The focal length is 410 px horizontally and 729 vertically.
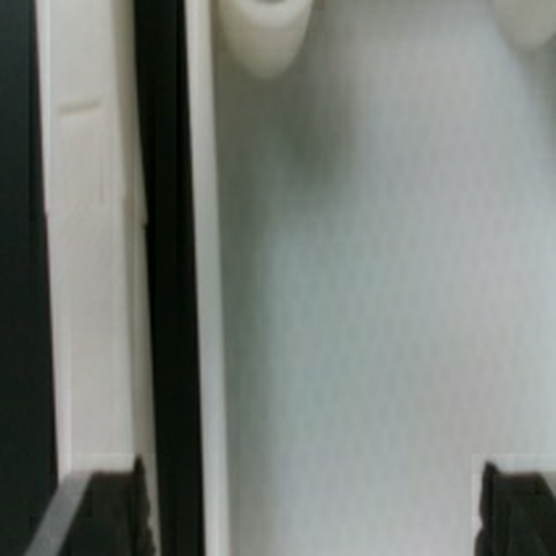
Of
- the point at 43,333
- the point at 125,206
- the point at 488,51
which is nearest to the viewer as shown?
the point at 125,206

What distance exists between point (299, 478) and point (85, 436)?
7.1cm

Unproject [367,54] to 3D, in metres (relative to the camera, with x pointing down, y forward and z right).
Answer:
(-0.048, 0.158, 0.034)

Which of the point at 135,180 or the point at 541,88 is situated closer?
the point at 135,180

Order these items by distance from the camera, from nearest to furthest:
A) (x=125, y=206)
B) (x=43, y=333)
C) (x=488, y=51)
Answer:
(x=125, y=206) → (x=43, y=333) → (x=488, y=51)

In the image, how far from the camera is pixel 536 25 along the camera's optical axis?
0.517ft

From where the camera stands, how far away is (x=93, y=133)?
0.389 feet

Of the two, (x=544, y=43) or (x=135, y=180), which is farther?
(x=544, y=43)

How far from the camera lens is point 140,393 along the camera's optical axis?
0.13m

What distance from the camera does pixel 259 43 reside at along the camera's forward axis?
5.34 inches

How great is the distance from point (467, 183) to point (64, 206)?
0.14 metres

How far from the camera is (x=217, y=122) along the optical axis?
0.15 m

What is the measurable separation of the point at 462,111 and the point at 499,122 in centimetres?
1.5

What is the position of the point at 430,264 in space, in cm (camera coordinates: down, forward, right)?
(-0.3, 15.8, 5.8)

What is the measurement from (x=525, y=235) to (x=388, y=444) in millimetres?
72

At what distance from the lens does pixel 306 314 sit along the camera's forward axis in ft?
0.50

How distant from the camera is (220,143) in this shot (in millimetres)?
150

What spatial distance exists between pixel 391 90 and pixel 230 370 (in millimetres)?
85

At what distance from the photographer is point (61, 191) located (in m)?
0.12

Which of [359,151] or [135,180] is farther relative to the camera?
[359,151]

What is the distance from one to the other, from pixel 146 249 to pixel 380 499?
0.10m

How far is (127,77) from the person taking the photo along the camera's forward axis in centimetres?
13.4

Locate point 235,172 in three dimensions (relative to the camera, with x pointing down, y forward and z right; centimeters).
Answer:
(-2.1, 15.1, -1.5)
